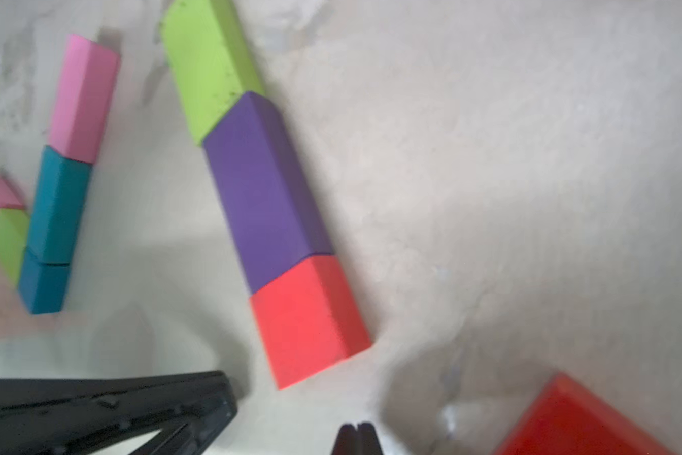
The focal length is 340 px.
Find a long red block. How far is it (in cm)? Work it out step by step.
Pixel: (307, 313)
Endpoints: (286, 271), (326, 367)
Size in pixels = √((326 - 286)² + (367 - 271)²) = 104 px
True size ≈ 2.8 cm
Depth = focal length · true size / size in pixels = 340 · 2.8 / 104 = 9.2 cm
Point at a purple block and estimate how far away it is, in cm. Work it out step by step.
Pixel: (276, 226)
Endpoints: (229, 109), (291, 267)
Size in pixels = √((291 - 229)² + (267 - 109)²) = 170 px
True size ≈ 5.6 cm
Depth = focal length · true size / size in pixels = 340 · 5.6 / 170 = 11.2 cm
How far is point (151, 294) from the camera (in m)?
0.163
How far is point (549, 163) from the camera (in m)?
0.081
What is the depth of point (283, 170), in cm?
10.8
